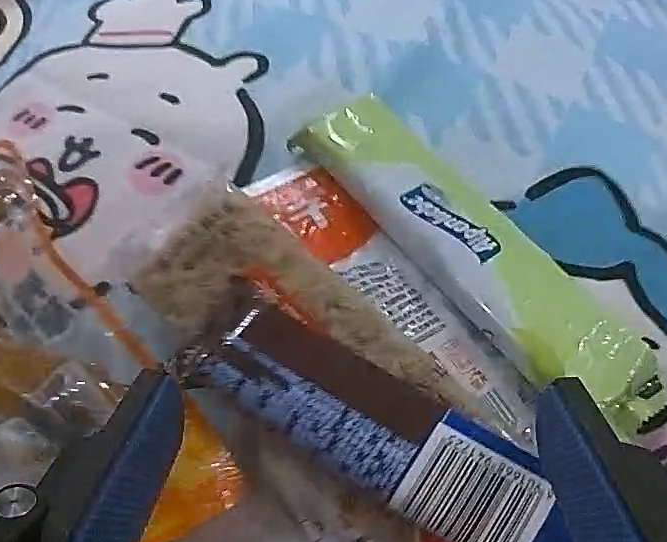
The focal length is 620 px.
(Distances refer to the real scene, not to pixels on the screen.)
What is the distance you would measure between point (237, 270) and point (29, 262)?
0.073 m

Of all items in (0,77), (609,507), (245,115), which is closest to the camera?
(609,507)

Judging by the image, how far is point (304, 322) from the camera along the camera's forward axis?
0.152 m

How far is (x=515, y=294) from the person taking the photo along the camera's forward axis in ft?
0.512

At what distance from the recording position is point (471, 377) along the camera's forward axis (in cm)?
15.7

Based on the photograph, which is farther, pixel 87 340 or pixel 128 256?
pixel 128 256

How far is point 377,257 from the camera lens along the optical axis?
17.9 cm

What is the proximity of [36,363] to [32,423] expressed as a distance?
0.017m

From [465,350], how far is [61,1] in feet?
0.894

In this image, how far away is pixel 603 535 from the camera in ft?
0.259

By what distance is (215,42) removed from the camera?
9.71 inches

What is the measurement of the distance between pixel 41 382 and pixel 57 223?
0.070 meters

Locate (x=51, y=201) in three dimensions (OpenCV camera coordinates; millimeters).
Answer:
(-103, -24, 207)

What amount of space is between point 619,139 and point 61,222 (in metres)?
0.199

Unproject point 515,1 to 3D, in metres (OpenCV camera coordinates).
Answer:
(0.080, -0.118, 0.245)

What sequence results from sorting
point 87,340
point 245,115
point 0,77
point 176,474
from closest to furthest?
1. point 176,474
2. point 87,340
3. point 245,115
4. point 0,77

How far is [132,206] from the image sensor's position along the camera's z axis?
0.201m

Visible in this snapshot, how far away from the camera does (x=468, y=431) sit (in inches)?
4.91

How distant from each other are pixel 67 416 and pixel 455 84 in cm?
17.3

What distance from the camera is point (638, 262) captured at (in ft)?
0.566

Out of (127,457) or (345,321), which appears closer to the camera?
(127,457)

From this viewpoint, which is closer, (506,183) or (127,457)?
(127,457)

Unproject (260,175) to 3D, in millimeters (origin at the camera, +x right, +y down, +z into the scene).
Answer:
(-24, -32, 204)
